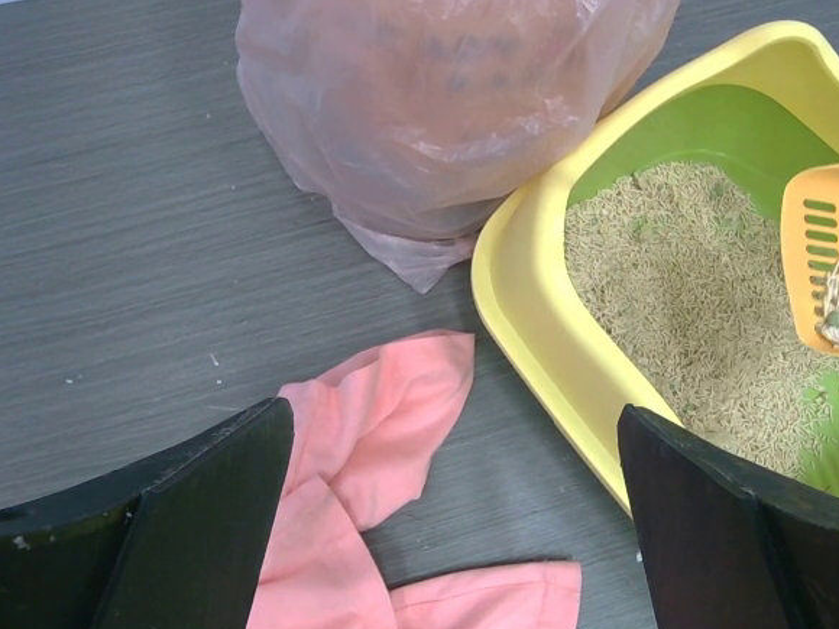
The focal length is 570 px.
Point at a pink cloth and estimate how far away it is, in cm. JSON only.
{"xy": [492, 628], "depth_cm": 37.6}
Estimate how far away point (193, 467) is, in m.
0.095
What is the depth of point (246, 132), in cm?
47.5
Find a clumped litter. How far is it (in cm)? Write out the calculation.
Pixel: (671, 255)
Edge pixels: (613, 185), (817, 426)
Apparent size = sqrt((817 - 613)^2 + (426 - 185)^2) = 316 px
Physical size: about 23.7 cm
Distance from the camera = focal length * physical size / apparent size = 570 * 23.7 / 316 = 42.8 cm
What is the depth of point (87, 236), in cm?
45.0
